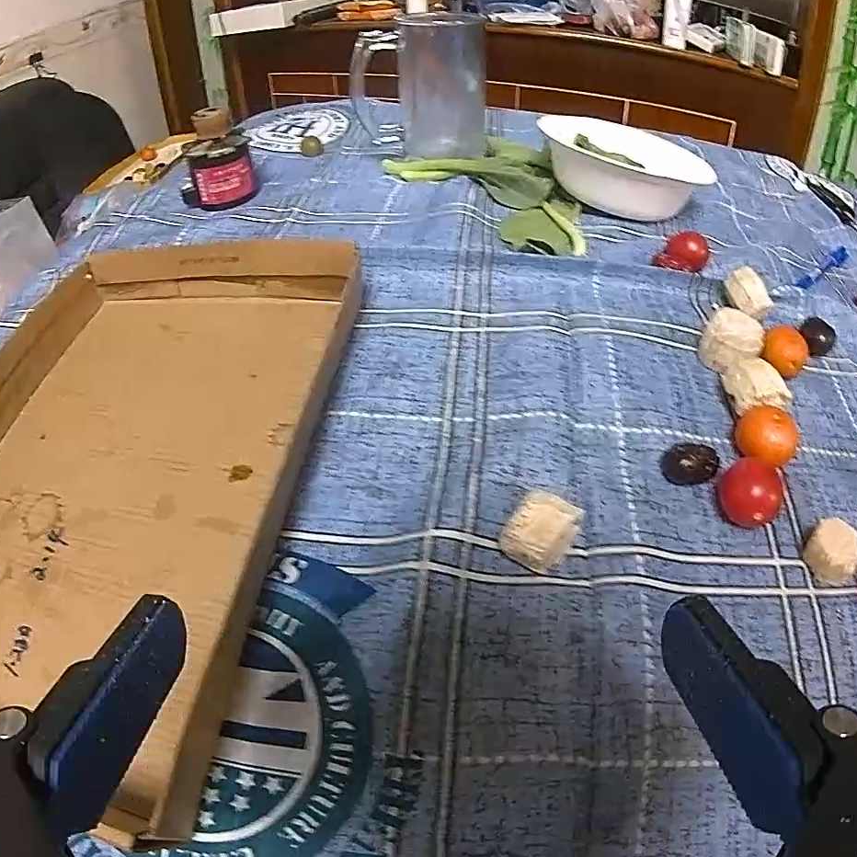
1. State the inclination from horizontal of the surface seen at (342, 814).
0°
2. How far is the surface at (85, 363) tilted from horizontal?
1°
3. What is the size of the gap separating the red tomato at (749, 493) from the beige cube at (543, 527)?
6.8 centimeters
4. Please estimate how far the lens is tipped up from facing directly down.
43°
